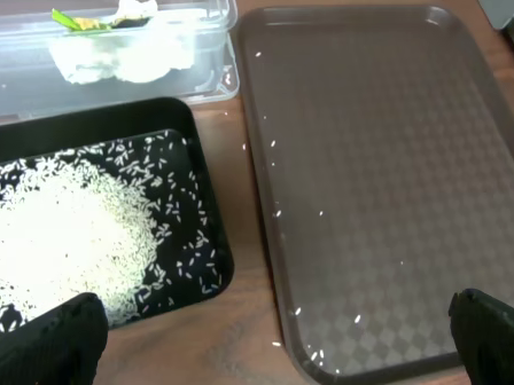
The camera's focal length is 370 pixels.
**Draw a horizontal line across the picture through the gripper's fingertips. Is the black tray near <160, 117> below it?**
no

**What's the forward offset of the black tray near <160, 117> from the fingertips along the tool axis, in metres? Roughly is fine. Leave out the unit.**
0.28

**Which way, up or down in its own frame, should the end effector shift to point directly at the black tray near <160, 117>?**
down

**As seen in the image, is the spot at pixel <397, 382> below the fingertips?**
yes

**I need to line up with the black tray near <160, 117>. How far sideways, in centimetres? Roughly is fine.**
left by 11

